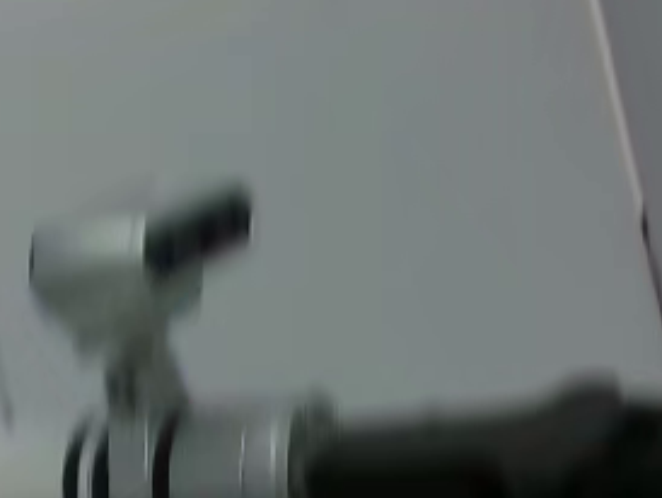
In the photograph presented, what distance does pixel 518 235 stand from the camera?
89.9cm

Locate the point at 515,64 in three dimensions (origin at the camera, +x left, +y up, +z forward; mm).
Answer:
(-112, 113, 900)

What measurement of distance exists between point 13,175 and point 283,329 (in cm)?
18.1

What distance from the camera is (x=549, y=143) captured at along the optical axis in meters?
0.905

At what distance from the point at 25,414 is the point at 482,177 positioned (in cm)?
30.7

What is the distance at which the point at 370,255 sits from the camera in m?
0.872

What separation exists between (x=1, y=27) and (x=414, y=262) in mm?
278

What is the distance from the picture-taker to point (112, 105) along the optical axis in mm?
828

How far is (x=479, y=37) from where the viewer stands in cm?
89.4

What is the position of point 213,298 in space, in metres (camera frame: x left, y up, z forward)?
(0.068, -0.029, 0.844)

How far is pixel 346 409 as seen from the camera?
34.10 inches

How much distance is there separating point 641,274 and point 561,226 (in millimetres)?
60

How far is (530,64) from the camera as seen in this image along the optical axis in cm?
90.2

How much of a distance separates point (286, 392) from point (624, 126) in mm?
268

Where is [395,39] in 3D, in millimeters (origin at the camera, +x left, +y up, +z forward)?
(-38, 125, 878)

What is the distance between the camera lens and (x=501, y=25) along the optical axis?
89.8cm

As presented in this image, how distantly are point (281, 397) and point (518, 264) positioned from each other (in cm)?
16.8

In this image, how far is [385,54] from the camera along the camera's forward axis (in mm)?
876
